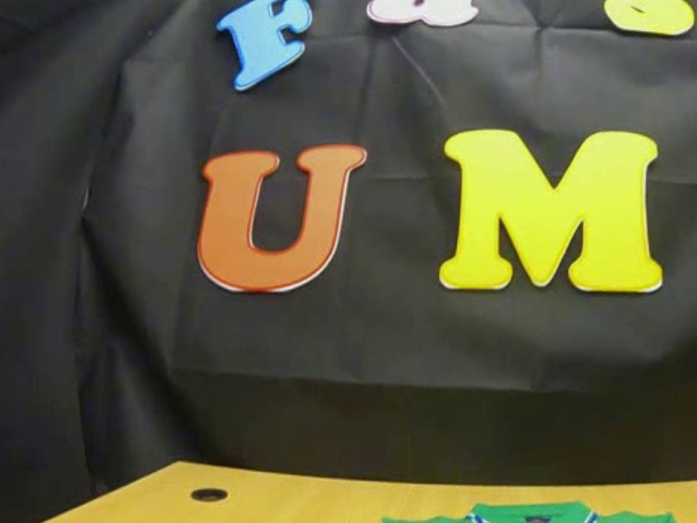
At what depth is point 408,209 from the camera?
0.756 meters

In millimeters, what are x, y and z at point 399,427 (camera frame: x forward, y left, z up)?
(698, -70, -289)

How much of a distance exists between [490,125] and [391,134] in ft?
0.538

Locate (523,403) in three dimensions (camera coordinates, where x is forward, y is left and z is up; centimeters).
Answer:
(64.9, -25.6, -24.0)

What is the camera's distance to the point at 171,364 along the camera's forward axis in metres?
0.821

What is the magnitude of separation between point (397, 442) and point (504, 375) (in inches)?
8.16

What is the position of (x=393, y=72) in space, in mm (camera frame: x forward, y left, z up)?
(817, -55, 390)

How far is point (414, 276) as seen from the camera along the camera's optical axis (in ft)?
2.391

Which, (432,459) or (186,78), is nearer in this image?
(432,459)

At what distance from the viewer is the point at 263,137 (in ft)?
2.799

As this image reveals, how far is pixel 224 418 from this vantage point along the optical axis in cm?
78.8

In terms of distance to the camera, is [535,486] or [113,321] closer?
[535,486]

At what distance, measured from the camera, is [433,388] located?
0.691 meters

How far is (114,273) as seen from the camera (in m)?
0.858

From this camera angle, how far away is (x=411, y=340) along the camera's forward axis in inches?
27.93

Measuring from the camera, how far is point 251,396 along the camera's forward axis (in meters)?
0.778

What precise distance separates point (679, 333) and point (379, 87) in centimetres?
69.3

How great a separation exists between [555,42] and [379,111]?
0.347 metres

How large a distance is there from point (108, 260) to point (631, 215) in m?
0.935

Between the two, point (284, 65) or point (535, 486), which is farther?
point (284, 65)

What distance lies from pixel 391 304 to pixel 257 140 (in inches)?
16.81
